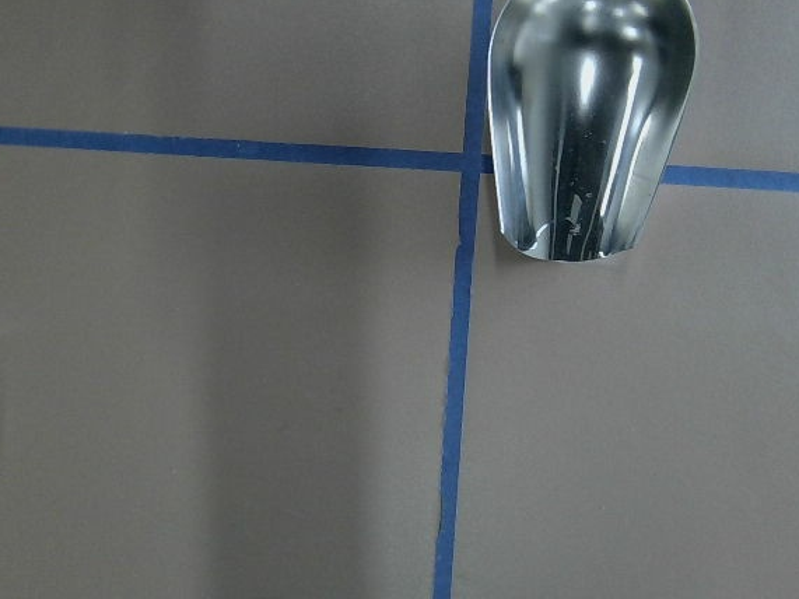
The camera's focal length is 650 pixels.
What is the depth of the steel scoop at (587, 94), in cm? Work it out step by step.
Actual size ~ 9.3 cm
Edges: (487, 94), (687, 94)
Size in the image = 687 - 487 = 200 px
Depth = focal length * actual size / size in the image = 650 * 9.3 / 200 = 30.2 cm
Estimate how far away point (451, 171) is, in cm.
34.6
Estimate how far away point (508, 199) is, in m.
0.33
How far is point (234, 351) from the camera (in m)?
0.35
